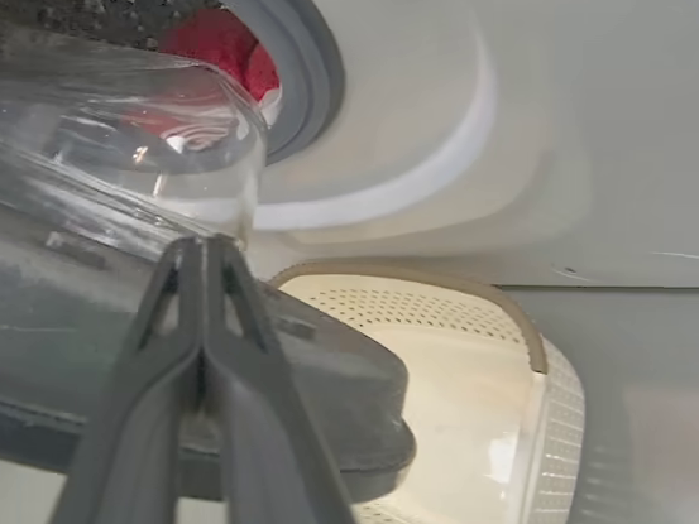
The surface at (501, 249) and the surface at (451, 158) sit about 0.114 meters from each other.
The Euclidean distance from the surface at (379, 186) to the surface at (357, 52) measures 0.142 meters.
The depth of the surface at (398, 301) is 0.574 meters.
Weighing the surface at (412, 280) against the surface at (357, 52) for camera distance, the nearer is the surface at (357, 52).
